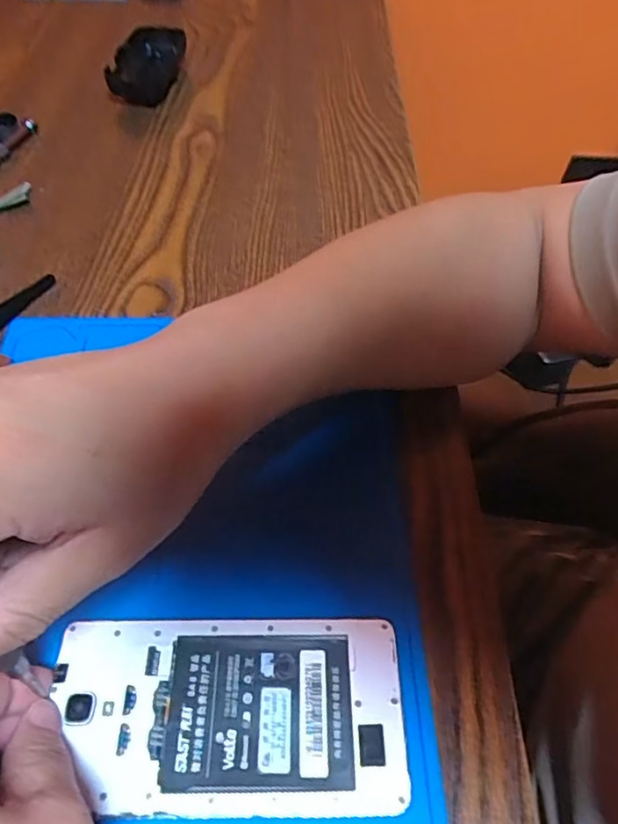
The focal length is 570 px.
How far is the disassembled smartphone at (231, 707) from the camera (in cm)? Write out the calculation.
Edges: (61, 719), (404, 719)
Physical size across the line of sight ≈ 13.7 cm
Apparent size = 404 − 61 = 343 px
Distance = focal length × physical size / apparent size = 570 × 13.7 / 343 = 22.8 cm
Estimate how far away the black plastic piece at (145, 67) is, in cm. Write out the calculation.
Edges: (104, 67), (181, 67)
Physical size across the line of sight ≈ 7.2 cm
Apparent size = 181 − 104 = 77 px
Distance = focal length × physical size / apparent size = 570 × 7.2 / 77 = 53.3 cm
